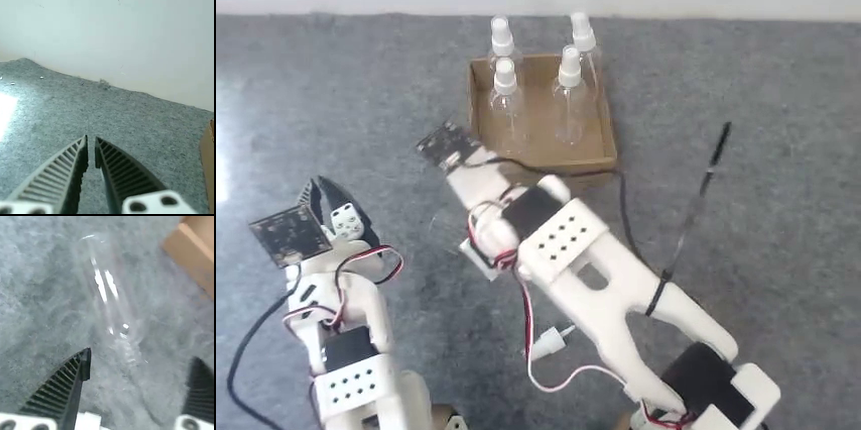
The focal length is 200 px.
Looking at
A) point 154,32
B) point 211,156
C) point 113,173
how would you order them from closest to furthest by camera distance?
point 113,173 → point 211,156 → point 154,32

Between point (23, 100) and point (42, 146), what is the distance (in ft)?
0.497

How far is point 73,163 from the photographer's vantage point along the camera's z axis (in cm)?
9.9

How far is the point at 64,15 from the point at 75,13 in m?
0.032

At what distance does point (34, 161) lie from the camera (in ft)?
1.092

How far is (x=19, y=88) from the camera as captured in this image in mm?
489

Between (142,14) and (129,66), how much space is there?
5.10 inches

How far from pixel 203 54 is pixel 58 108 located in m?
0.342

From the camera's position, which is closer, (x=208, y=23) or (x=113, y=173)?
(x=113, y=173)

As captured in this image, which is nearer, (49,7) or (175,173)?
(175,173)

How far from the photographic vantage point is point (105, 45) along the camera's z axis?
50.7cm

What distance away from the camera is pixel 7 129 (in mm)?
385

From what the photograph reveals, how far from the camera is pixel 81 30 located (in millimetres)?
503

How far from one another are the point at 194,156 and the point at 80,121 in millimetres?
231

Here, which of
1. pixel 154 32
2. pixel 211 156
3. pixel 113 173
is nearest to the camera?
pixel 113 173

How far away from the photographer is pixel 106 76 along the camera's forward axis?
0.560 metres

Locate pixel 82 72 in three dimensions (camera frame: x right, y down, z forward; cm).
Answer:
(-7.0, -9.9, 57.8)

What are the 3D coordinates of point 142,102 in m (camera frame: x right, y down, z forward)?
(0.089, -0.010, 0.495)

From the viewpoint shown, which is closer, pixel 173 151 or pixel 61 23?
pixel 173 151

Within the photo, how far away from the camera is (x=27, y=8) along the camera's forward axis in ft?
1.744

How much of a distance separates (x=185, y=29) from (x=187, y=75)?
0.360ft

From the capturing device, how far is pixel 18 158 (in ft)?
1.099

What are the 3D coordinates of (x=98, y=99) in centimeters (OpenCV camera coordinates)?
(-2.1, -1.8, 48.3)
